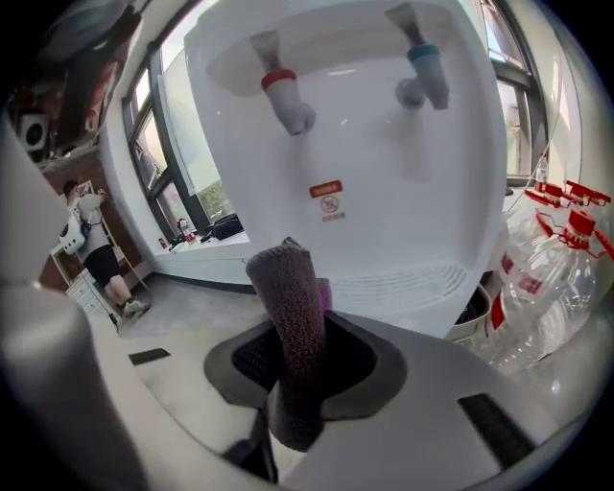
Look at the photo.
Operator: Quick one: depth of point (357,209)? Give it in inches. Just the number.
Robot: 5.9
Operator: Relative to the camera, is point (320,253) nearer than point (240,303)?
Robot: yes
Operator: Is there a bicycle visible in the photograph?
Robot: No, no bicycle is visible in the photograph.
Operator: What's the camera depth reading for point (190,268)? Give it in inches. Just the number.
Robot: 41.9
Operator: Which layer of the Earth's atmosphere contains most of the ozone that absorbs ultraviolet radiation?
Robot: The stratosphere contains most of the ozone that absorbs ultraviolet radiation.
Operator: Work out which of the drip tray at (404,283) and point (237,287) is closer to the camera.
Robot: drip tray at (404,283)
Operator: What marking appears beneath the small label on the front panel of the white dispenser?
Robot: A circular prohibition-style symbol appears beneath the label.
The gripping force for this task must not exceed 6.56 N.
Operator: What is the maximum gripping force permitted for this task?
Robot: 6.56 N
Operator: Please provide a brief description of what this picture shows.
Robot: A wide-angle view shows a gripper holding a rolled, dark greyish-purple cloth in front of a white water dispenser, with clear plastic bottles to the right and a person in the background to the left.
